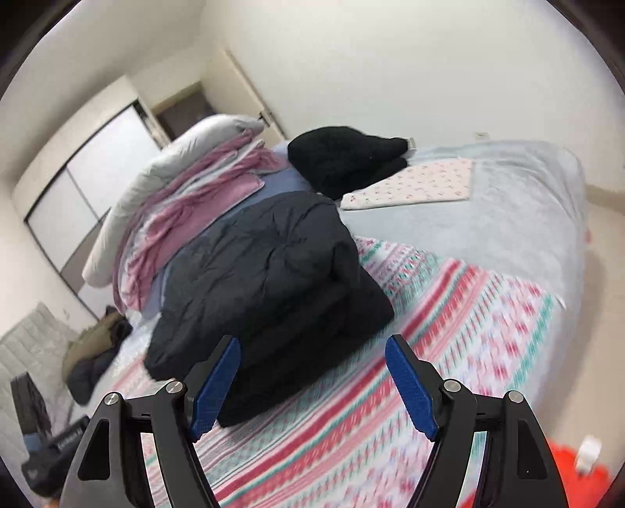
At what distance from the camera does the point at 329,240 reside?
20.7cm

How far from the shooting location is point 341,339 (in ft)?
0.88

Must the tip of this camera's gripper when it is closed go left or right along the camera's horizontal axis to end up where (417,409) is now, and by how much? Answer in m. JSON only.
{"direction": "right", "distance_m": 0.037}

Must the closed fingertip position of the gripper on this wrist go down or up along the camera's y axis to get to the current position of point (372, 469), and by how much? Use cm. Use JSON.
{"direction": "down", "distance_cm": 15.2}

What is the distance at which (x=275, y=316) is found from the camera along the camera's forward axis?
0.22 m

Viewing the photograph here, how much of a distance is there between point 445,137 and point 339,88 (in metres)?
0.74

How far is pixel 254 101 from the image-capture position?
1772 millimetres

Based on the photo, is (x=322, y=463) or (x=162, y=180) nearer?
(x=322, y=463)

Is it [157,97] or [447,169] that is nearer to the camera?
[447,169]

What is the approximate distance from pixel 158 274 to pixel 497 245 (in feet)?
3.06

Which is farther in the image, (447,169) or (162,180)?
(162,180)

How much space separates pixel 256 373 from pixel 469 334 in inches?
9.61

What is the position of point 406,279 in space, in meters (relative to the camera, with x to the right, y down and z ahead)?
(0.130, 0.008, 0.329)

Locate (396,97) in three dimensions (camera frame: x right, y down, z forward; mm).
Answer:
(452, -983, 1027)

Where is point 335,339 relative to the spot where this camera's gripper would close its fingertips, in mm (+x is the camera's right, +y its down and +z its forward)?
(22, 38, 137)

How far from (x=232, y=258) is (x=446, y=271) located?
0.27 meters

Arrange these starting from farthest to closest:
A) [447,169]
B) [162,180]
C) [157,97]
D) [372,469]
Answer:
[157,97] > [162,180] > [447,169] > [372,469]

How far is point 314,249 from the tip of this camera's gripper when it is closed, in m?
0.10

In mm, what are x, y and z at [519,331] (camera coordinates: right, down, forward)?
(217, 60, 183)

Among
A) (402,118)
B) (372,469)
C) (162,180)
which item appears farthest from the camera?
(402,118)

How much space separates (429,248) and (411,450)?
28.4cm

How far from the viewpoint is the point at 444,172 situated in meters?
0.46

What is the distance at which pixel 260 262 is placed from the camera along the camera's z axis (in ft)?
0.76

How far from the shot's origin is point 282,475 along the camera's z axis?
8.10 inches

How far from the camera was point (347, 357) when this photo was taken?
29.1 centimetres

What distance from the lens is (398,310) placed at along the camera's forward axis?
300 millimetres

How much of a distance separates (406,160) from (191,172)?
0.65 metres
